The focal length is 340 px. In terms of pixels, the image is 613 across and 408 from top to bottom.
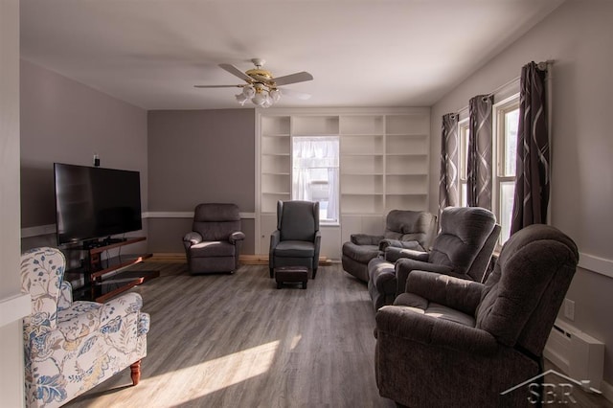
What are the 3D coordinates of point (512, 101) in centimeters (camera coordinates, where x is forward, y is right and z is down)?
(315, 189, -94)

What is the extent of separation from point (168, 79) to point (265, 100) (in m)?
1.52

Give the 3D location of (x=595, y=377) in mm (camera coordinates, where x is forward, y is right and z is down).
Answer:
(2119, 1779, 1071)

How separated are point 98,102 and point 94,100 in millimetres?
82

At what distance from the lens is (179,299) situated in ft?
13.0

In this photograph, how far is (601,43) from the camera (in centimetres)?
212

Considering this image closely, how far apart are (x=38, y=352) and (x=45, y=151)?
300 cm

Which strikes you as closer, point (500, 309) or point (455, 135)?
point (500, 309)

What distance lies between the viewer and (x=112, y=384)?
2234 mm

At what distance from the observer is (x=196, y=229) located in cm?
549

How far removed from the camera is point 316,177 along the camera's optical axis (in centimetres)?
605

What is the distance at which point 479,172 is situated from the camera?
3600 millimetres

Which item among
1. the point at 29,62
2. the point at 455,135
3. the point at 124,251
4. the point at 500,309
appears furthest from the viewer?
the point at 124,251

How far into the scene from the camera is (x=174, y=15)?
2.71 meters

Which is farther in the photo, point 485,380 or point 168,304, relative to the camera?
point 168,304

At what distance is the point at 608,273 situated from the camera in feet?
6.75

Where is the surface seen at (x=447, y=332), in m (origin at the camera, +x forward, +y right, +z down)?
(1.63, 0.67, 0.61)

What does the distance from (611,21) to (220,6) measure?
254 cm

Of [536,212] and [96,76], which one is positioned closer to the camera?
[536,212]

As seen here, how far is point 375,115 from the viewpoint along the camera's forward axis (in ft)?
18.9

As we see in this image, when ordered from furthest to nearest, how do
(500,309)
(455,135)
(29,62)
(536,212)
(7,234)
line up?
(455,135) > (29,62) > (536,212) > (500,309) > (7,234)

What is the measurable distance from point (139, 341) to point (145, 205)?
14.0 ft

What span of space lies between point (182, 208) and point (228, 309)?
2935 mm
